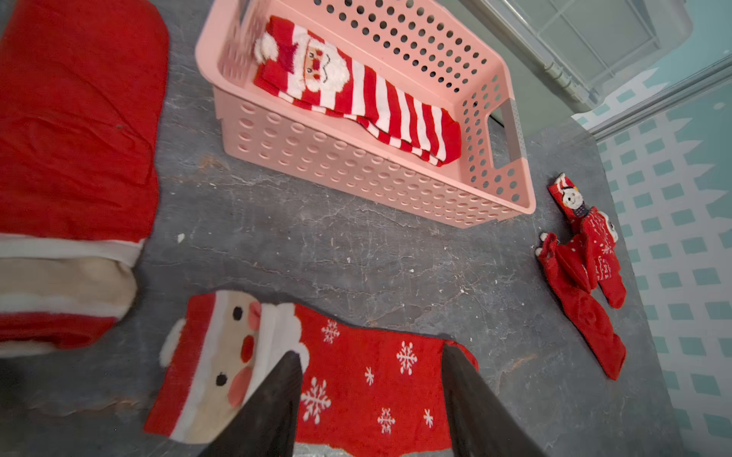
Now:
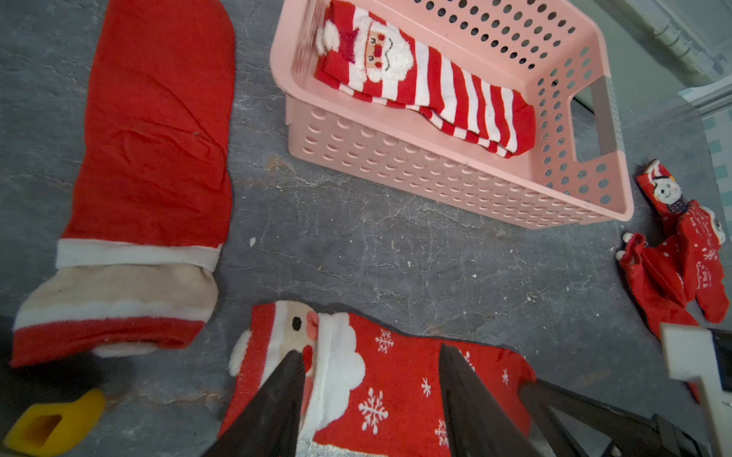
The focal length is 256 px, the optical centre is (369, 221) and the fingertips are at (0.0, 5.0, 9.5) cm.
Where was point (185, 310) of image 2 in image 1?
[94, 305]
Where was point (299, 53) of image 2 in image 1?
[231, 53]
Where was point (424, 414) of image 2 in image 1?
[367, 402]
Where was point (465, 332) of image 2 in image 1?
[403, 323]
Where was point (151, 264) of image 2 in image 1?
[54, 258]
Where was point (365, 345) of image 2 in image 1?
[310, 335]
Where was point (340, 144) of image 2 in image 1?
[274, 141]
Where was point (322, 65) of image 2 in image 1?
[261, 72]
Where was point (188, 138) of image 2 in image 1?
[109, 130]
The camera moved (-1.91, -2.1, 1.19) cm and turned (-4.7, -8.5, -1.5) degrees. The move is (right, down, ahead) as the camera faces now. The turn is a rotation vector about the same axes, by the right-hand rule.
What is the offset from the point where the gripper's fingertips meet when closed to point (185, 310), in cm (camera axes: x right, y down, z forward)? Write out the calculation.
Match in image 1: (94, 305)
Lens distortion: small
Without the rotation = (94, 305) rotated by (4.7, 8.5, 1.5) degrees = (168, 268)
Parallax in y = 268 - 310 = -42 px
Pixels from centre = 268 - 221 = 47 px
Depth = (focal length * move down - pixels from centre * move ahead) / parallax = (256 * (-2.1) - 47 * 1.19) / (-42) = (-537.6 - 55.93) / (-42) = -593.53 / (-42) = 14.1 cm
Right of the camera ~ -10.1 cm
Down from the camera ~ 4.6 cm
Offset = (right, down, depth) - fingertips = (-10.1, 4.6, 14.1) - (0.0, 5.0, 9.5) = (-10.1, -0.4, 4.6) cm
If I closed now, would that point be between the fingertips? no
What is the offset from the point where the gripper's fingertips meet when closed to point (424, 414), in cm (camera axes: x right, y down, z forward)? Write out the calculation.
Match in image 1: (367, 402)
Lens distortion: small
Without the rotation = (367, 402) rotated by (4.7, 8.5, 1.5) degrees = (400, 374)
Parallax in y = 374 - 414 = -40 px
Pixels from centre = 374 - 221 = 153 px
Depth = (focal length * move down - pixels from centre * move ahead) / parallax = (256 * (-2.1) - 153 * 1.19) / (-40) = (-537.6 - 182.07) / (-40) = -719.67 / (-40) = 18.0 cm
Right of the camera ~ 3.8 cm
Down from the camera ~ 12.7 cm
Offset = (right, down, depth) - fingertips = (3.8, 12.7, 18.0) - (0.0, 5.0, 9.5) = (3.8, 7.7, 8.5) cm
If I closed now, would that point be between the fingertips? no
